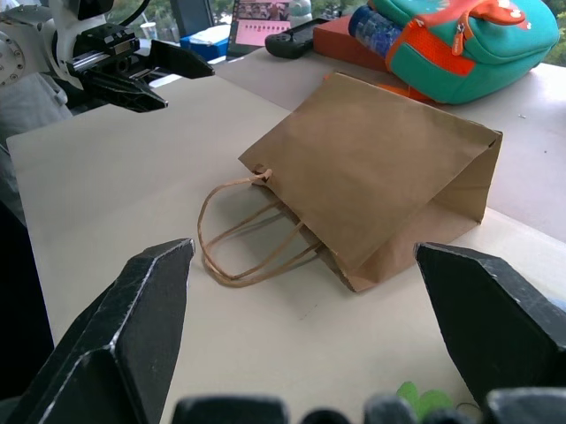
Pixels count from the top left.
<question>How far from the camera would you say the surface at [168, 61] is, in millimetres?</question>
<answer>Maybe 333 mm.</answer>
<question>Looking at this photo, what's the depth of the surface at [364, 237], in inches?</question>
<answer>The depth is 10.1 in.</answer>
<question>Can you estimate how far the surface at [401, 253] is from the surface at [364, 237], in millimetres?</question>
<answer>approx 46 mm</answer>
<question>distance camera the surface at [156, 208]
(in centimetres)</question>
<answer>I'd estimate 39.9 cm.</answer>
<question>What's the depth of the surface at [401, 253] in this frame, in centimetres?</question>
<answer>I'd say 28.1 cm.</answer>
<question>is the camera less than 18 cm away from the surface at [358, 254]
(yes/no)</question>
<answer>no</answer>
